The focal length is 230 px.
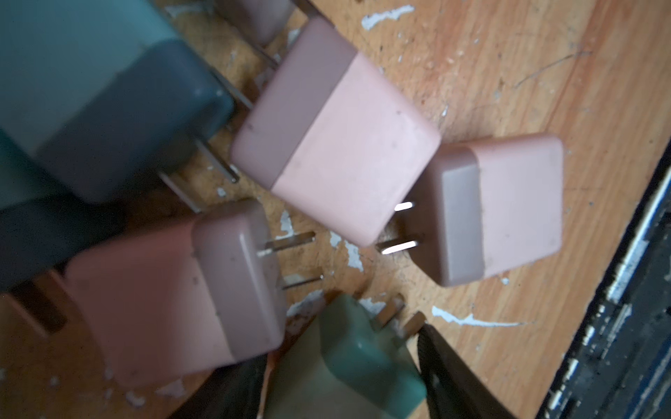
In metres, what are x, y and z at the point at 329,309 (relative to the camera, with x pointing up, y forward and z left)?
(-0.039, 0.092, 0.004)

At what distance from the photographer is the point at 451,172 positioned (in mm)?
65

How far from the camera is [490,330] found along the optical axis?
0.377 ft

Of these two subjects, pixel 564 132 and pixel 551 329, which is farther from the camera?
pixel 551 329

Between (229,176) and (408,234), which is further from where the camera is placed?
(408,234)

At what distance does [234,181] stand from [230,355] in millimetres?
46

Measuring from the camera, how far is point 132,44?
49 mm

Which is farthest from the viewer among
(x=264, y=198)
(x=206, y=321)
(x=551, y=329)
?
(x=551, y=329)

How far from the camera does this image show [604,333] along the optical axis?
0.14 meters

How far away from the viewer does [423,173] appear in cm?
7.0

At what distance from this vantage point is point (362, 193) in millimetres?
63

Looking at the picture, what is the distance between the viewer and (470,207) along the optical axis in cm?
6.8

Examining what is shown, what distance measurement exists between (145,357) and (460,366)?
0.290 ft

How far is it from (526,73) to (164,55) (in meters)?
0.12

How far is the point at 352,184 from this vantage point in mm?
62

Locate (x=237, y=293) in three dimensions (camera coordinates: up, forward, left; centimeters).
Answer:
(-2.3, 6.2, 2.7)

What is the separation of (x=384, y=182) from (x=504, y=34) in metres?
0.08
